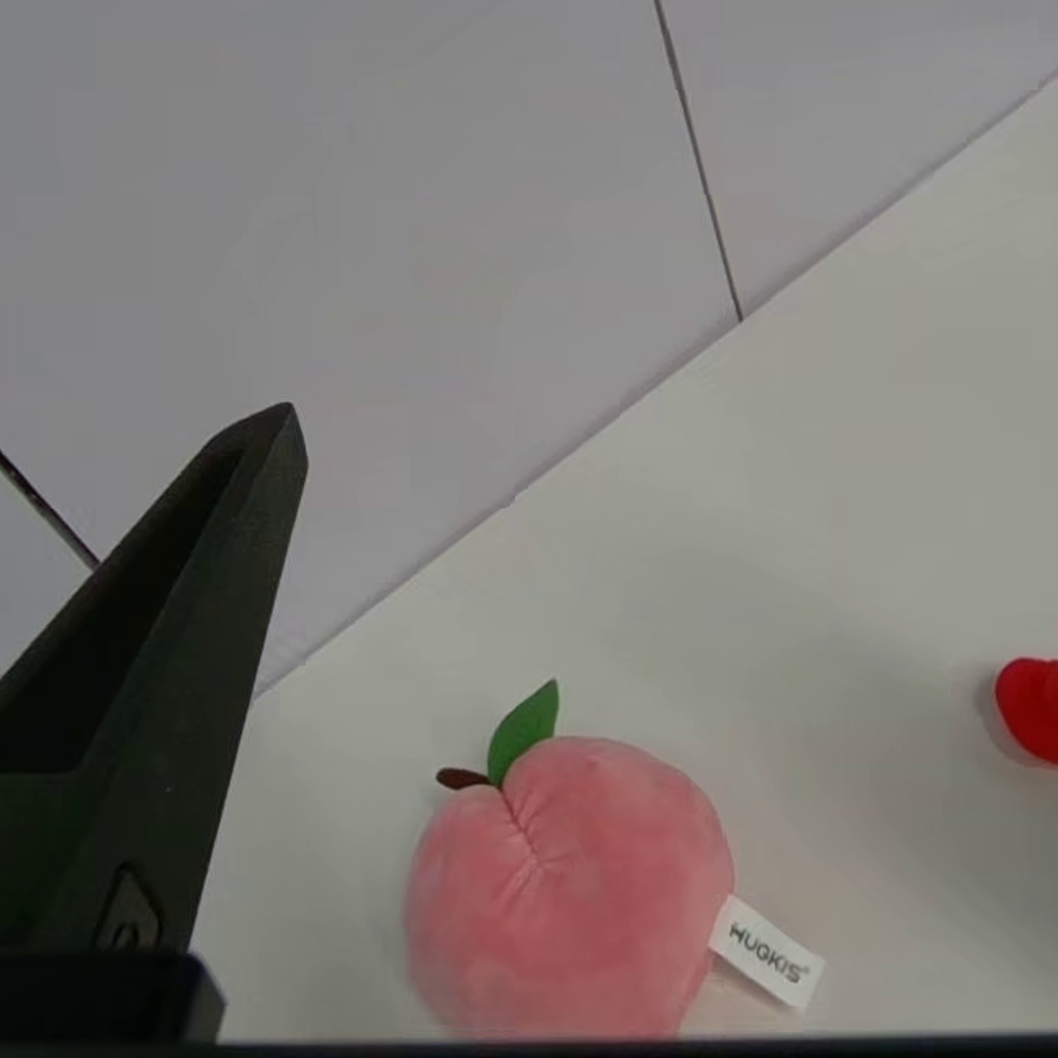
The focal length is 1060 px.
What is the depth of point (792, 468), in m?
0.600
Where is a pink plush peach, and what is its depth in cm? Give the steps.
Position in the image: (573, 875)
Edges: (425, 834), (713, 921)
Span in the image = sqrt((713 - 425)^2 + (921 - 834)^2) = 301 px
Real span ≈ 10.8 cm
Depth = focal length * real span / span in the image = 1060 * 10.8 / 301 = 38.0 cm
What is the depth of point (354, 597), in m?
0.614
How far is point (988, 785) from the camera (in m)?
0.429
